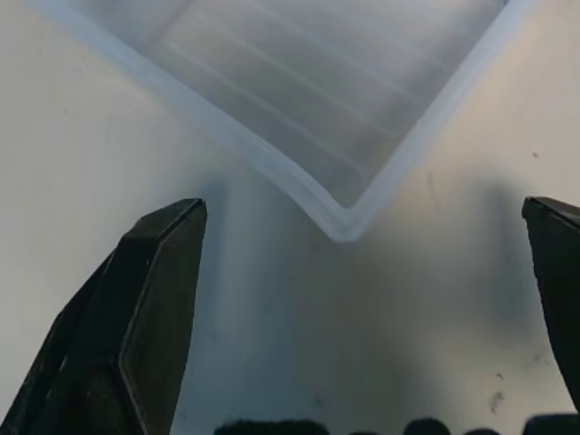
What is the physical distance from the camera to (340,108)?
0.163 m

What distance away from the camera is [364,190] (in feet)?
0.509

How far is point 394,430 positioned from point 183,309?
6.4 centimetres

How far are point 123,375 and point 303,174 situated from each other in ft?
0.297

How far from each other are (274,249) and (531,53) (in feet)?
0.316

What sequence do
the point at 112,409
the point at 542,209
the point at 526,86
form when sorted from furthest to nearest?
the point at 526,86 → the point at 542,209 → the point at 112,409

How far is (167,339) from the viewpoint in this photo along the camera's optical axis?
97 millimetres

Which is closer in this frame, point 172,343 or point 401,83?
point 172,343

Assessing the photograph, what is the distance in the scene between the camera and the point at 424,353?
0.142 metres

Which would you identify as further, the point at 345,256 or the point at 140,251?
the point at 345,256

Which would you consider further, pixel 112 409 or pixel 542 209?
pixel 542 209

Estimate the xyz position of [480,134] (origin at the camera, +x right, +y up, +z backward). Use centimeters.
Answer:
(5.5, 2.4, -15.6)

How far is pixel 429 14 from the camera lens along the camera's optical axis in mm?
169

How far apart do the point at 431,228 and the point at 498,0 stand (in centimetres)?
7.7

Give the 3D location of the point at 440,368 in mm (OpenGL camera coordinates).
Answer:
(38, -38, -140)

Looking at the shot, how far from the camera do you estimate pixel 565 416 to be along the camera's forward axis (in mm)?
62

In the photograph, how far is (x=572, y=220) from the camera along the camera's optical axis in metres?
0.103

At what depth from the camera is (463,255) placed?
14.8 cm

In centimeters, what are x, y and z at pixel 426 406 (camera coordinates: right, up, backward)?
(3.4, -4.7, -13.8)

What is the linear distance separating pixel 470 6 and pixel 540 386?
0.113 m

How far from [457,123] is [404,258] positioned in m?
0.042

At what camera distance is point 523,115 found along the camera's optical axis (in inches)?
6.10

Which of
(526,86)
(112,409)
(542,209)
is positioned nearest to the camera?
(112,409)
